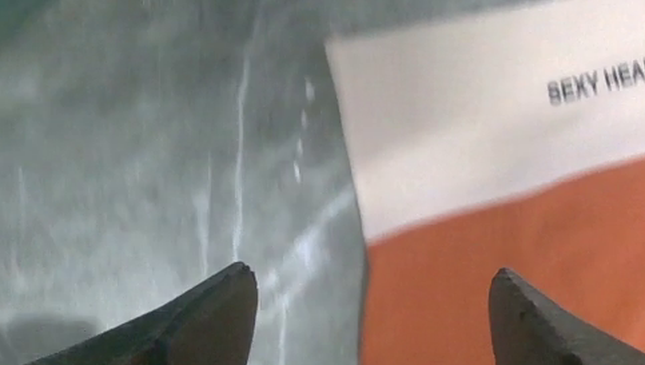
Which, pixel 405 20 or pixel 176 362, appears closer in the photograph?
pixel 176 362

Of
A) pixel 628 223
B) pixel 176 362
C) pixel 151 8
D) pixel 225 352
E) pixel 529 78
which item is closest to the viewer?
pixel 176 362

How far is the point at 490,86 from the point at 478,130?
0.02 metres

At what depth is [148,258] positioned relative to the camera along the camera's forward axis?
22.1 cm

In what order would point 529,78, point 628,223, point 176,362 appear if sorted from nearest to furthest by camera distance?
point 176,362 → point 529,78 → point 628,223

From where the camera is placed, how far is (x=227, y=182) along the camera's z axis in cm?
21.8

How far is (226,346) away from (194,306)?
1.7 centimetres

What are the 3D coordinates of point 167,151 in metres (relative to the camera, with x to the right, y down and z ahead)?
(-0.054, -0.011, 0.213)

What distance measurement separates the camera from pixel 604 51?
225 mm

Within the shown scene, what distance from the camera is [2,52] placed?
19.8 cm

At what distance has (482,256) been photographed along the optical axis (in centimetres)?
24.0

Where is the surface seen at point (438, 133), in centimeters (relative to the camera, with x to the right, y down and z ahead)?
(4.6, -1.9, 22.4)

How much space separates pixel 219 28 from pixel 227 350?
0.395 feet

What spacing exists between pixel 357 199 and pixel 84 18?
4.40 inches

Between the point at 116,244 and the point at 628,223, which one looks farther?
the point at 628,223

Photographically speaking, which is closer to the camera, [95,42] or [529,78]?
[95,42]

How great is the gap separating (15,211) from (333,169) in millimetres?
111

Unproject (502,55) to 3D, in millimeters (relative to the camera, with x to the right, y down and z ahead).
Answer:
(71, -50, 221)

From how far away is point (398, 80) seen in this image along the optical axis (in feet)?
0.71

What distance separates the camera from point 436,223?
0.23 metres

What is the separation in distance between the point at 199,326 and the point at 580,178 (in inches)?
7.41

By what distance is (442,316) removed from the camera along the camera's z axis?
243 millimetres

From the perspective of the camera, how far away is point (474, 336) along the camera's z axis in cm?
24.8
